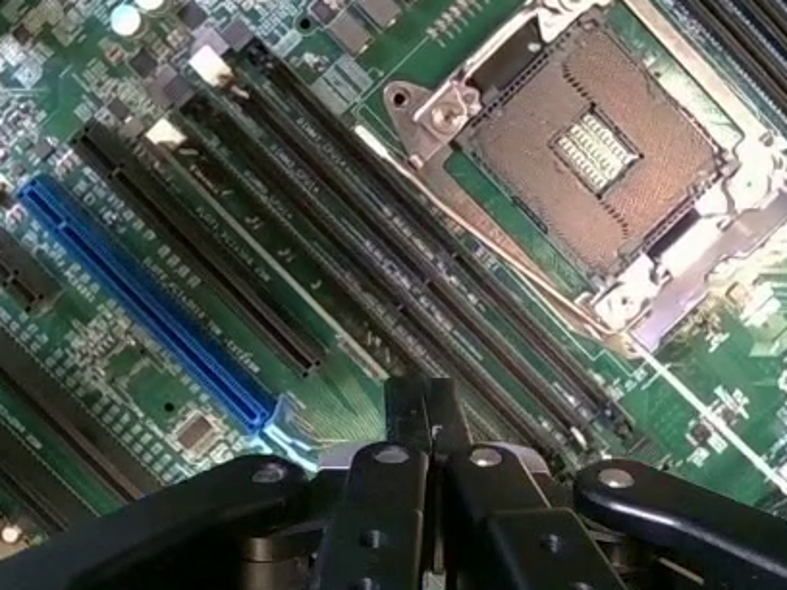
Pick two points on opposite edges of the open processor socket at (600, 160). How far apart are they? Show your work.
Actual span ≈ 8.5 cm
Opposite edges: (487, 41), (711, 277)
Span in the image = sqrt((711 - 487)^2 + (277 - 41)^2) = 325 px
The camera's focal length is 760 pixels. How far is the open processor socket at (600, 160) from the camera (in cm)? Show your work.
Depth = focal length * actual span / span in the image = 760 * 8.5 / 325 = 19.9 cm
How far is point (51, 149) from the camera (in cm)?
20.8
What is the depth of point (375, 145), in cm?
20.7
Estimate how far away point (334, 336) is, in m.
0.211
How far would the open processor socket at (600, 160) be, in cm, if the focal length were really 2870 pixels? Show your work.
Depth = focal length * actual span / span in the image = 2870 * 8.5 / 325 = 75.1 cm
